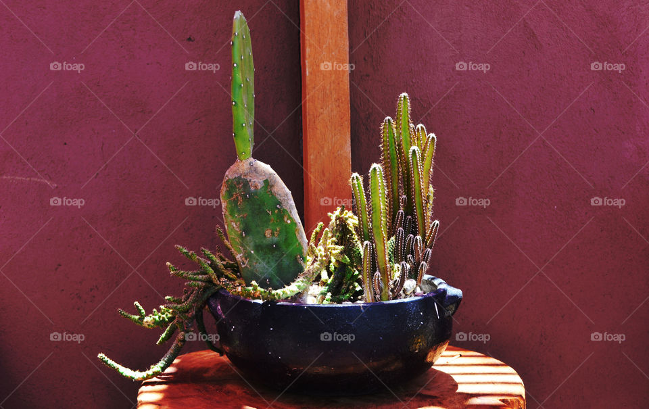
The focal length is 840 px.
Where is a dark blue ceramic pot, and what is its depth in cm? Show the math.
Position in the image: (335, 341)
Edge pixels: (220, 345), (449, 334)
Size in pixels = √((449 - 220)² + (345 - 334)²) = 229 px
Real size ≈ 25.0 cm
Depth = focal length · real size / size in pixels = 840 · 25.0 / 229 = 91.7 cm
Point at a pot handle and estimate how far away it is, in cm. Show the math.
Position in the image: (205, 335)
Edge pixels: (196, 311), (222, 355)
Size in pixels = √((222 - 196)² + (355 - 311)²) = 51 px
Real size ≈ 6.3 cm
Depth = focal length · real size / size in pixels = 840 · 6.3 / 51 = 103.8 cm
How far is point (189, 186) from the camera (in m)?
1.20
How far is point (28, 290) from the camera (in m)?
1.15
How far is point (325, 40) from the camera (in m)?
1.18
